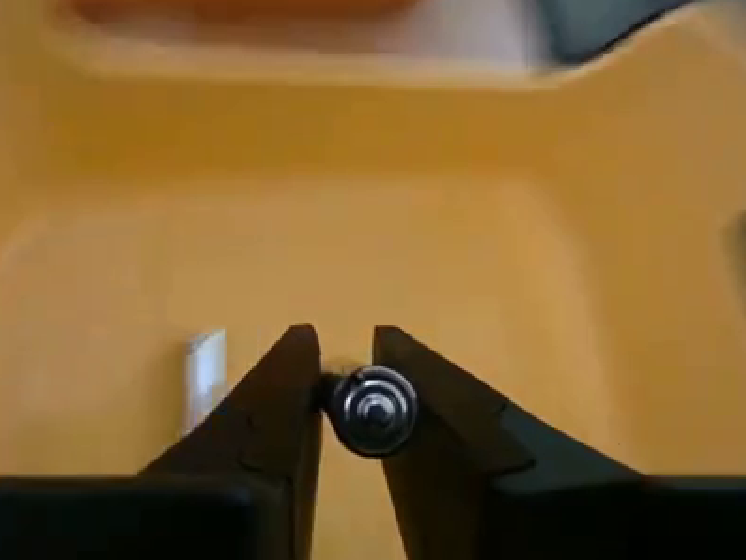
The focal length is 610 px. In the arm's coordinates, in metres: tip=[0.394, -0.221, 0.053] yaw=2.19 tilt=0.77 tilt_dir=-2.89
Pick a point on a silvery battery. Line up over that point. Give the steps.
Silvery battery: pixel (373, 410)
Going straight down, the gripper lands at: (258, 393)
Gap right in the picture ≈ -0.009 m (measured parallel to the ground, though from here the point appears right of the landing spot)
Gap up in the picture ≈ -0.013 m
Picture right, in the arm's axes = (cos(yaw), sin(yaw)) = (cos(2.19), sin(2.19)) = (-0.580, 0.814)
Picture up, in the arm's axes = (-sin(yaw), cos(yaw)) = (-0.814, -0.580)
Move = gap right × picture right + gap up × picture up = -0.009 × (-0.580, 0.814) + (-0.013) × (-0.814, -0.580) = (0.016, 0.000) m
Target = tip + move = (0.394, -0.221) + (0.016, 0.000) = (0.410, -0.221) m
Distance to move = √(0.016² + 0.000²) = 0.016 m
Lined up already (within 0.02 m)? 0.016 < 0.02, so yes
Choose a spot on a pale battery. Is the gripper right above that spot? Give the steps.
Pale battery: pixel (203, 373)
Going straight down, the gripper lands at: (258, 393)
Gap right in the picture ≈ -0.015 m
Gap up in the picture ≈ 0.005 m
Picture right, in the arm's axes = (cos(yaw), sin(yaw)) = (cos(2.19), sin(2.19)) = (-0.580, 0.814)
Picture up, in the arm's axes = (-sin(yaw), cos(yaw)) = (-0.814, -0.580)
Move = gap right × picture right + gap up × picture up = -0.015 × (-0.580, 0.814) + 0.005 × (-0.814, -0.580) = (0.005, -0.015) m
Target = tip + move = (0.394, -0.221) + (0.005, -0.015) = (0.399, -0.236) m
Distance to move = √(0.005² + (-0.015)²) = 0.016 m
Lined up (within 0.02 m)? 0.016 < 0.02, so yes
